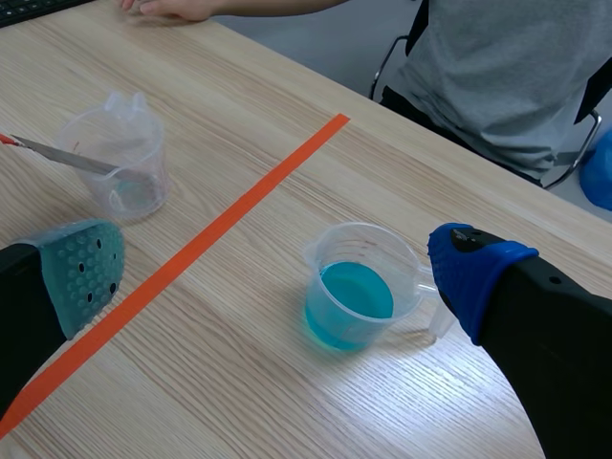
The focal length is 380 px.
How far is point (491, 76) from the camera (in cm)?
67.8
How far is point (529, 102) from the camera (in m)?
0.676
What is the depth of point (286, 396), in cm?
31.5
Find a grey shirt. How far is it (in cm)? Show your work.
Location: (498, 71)
Opposite edges: (430, 21), (582, 94)
Size in the image = √((582 − 430)² + (94 − 21)²) = 169 px
Physical size ≈ 31.6 cm
Depth = focal length × physical size ÷ size in the image = 380 × 31.6 ÷ 169 = 71.1 cm
